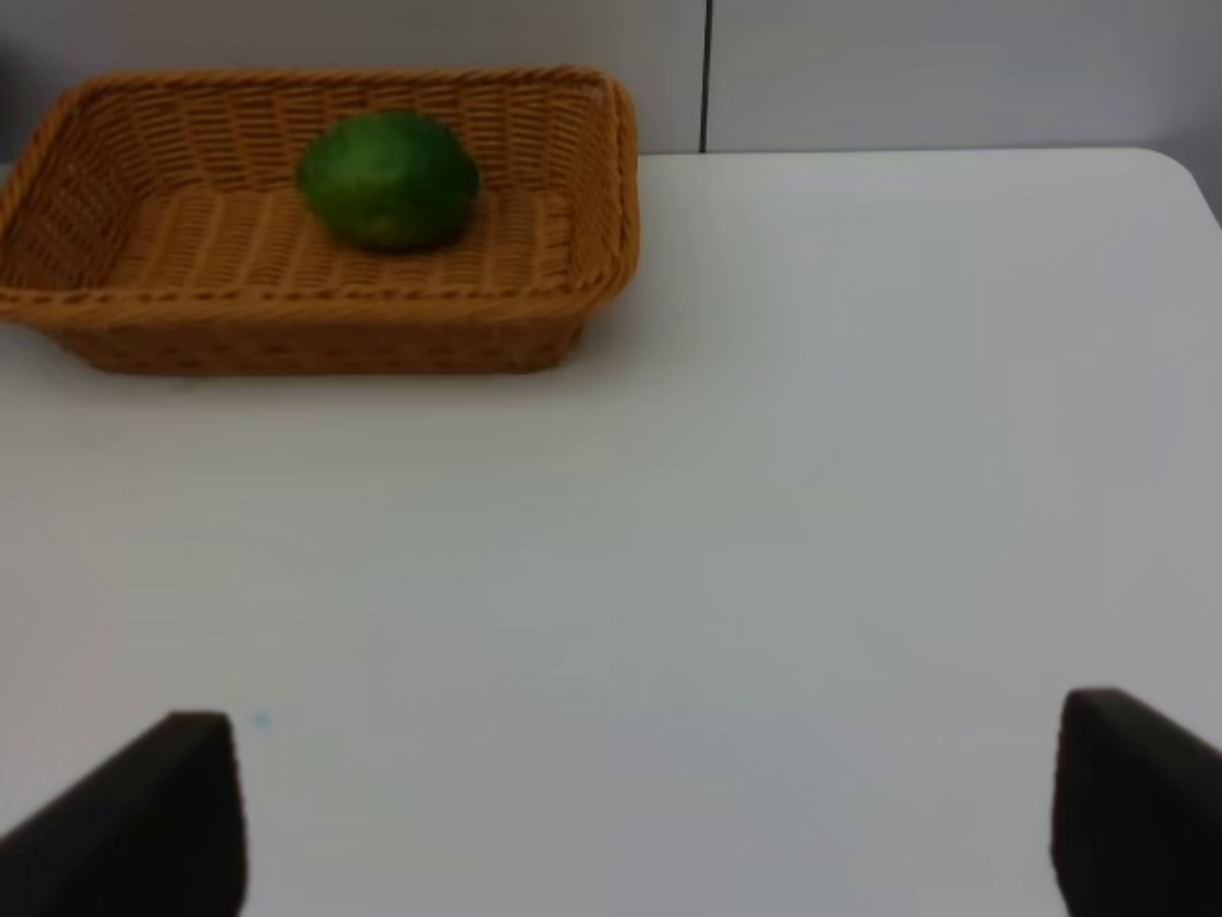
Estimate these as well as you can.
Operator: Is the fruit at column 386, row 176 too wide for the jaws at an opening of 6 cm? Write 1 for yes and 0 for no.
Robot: 1
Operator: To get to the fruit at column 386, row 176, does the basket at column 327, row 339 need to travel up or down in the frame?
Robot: up
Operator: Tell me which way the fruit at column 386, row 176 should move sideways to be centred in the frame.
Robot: right
